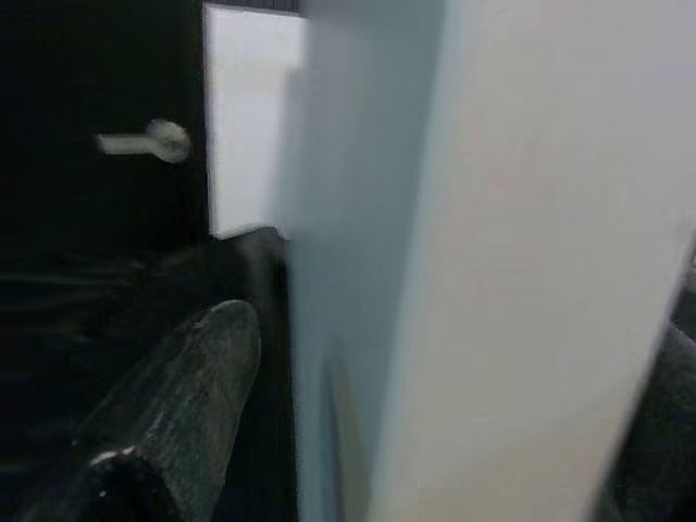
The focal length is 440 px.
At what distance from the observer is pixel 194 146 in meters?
0.745

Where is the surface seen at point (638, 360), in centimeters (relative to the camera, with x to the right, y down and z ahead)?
(4.0, 1.4, 6.2)

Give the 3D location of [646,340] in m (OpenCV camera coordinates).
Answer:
(0.041, 0.011, 0.061)

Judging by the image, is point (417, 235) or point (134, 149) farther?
point (134, 149)

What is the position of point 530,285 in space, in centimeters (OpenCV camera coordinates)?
(2.3, 0.3, 5.8)

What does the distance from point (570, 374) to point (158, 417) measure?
0.188 feet

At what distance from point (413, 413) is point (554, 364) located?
0.020 m

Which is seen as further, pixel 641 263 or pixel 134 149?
pixel 134 149

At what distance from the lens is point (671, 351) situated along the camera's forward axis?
61 mm

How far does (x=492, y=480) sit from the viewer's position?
2.54 inches

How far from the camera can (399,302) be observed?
0.203 feet

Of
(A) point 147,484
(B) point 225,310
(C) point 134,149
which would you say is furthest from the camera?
(C) point 134,149

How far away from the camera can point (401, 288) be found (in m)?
0.061

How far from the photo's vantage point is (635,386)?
0.207 feet

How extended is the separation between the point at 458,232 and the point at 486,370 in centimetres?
1.9

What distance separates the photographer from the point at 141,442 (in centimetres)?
5.7

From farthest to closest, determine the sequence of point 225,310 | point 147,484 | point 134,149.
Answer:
point 134,149 → point 225,310 → point 147,484

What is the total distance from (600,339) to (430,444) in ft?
0.091

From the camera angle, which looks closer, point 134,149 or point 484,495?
point 484,495

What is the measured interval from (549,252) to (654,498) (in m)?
0.040

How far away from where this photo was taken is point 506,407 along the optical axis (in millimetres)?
61

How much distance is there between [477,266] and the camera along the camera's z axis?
0.190 ft
